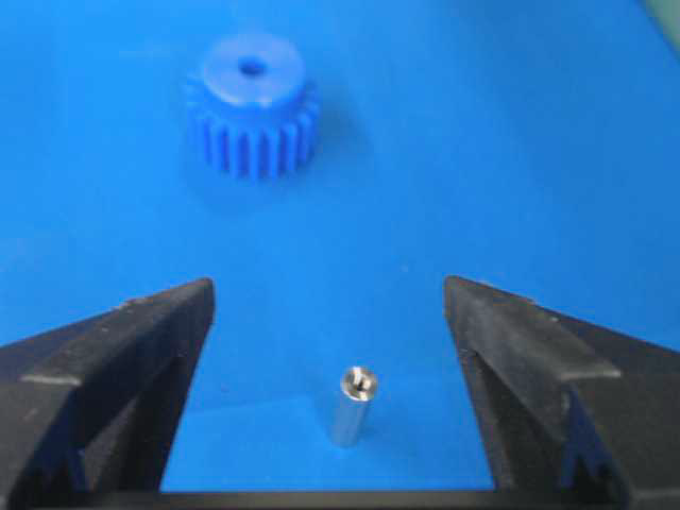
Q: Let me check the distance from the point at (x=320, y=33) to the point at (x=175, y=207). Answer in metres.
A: 0.153
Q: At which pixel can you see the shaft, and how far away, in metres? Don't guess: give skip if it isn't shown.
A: (x=352, y=406), 0.235 m
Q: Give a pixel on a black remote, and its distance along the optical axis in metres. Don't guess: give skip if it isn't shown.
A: skip
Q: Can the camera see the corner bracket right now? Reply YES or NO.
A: NO
